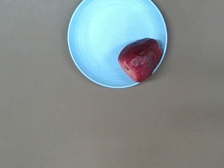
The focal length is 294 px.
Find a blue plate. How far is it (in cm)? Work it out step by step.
Location: (104, 30)
Opposite edges: (67, 37), (167, 37)
Size in pixels = 167 − 67 = 100 px
Physical size ≈ 19.9 cm
Depth = focal length × physical size ÷ size in pixels = 294 × 19.9 ÷ 100 = 58.5 cm
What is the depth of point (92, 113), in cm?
63.7
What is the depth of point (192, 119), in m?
0.629
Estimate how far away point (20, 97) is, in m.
0.638
